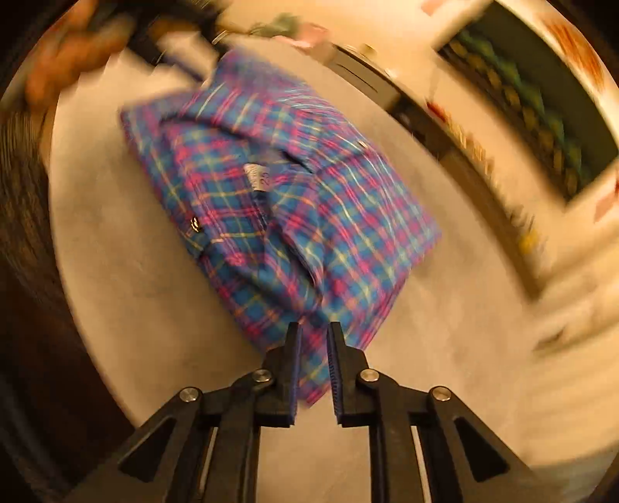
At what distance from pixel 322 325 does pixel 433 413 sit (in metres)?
0.08

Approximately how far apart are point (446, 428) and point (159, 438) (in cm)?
7.9

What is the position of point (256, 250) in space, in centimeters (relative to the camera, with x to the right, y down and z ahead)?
(-3.1, -0.9, 13.6)

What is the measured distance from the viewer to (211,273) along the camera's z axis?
131 mm

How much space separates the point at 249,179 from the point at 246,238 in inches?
1.71

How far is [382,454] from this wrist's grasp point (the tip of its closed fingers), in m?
0.09

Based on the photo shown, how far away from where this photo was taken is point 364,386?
0.227 ft

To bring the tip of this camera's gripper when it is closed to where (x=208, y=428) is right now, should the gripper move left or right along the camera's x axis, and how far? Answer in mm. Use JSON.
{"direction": "left", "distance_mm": 33}

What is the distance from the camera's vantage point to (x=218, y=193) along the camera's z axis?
141mm

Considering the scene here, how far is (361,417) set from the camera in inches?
2.42

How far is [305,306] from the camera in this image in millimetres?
126

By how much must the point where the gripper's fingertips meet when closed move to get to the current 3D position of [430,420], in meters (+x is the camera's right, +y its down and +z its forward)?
(0.036, 0.011, -0.073)

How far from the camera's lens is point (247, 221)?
0.14 metres

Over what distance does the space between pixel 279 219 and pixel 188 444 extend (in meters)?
0.12

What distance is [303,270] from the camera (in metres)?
0.13

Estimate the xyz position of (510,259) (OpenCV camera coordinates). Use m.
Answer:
(1.301, -0.045, 1.168)

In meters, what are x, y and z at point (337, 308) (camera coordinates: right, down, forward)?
(0.015, 0.023, 0.132)

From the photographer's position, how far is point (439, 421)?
0.05 metres

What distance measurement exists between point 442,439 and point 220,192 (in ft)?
0.54

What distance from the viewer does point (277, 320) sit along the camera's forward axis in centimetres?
12.9

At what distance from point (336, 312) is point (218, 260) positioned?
0.07 m
